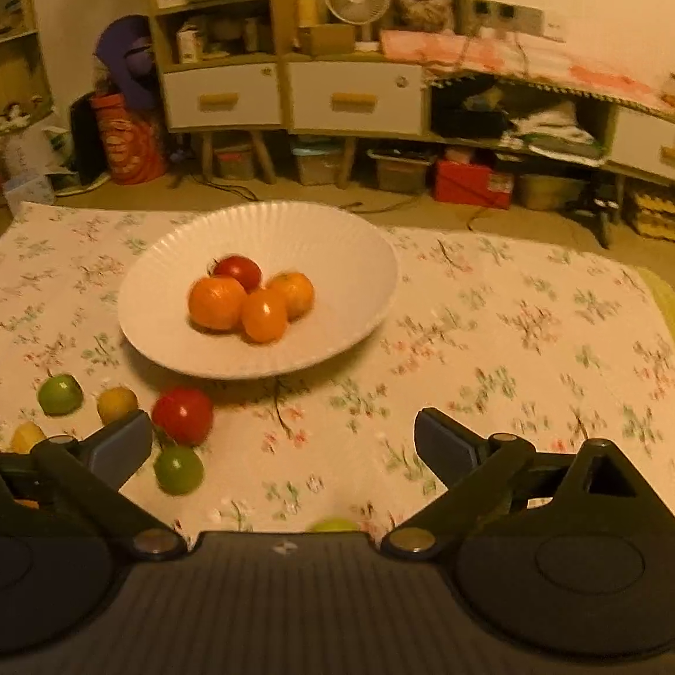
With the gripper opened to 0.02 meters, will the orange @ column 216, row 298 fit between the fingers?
no
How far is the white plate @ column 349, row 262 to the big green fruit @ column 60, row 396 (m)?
0.24 meters
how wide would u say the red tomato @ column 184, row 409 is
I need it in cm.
4 centimeters
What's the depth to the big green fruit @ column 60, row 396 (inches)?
11 inches
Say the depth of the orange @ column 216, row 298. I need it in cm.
30 centimeters
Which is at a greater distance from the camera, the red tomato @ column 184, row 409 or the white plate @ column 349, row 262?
the white plate
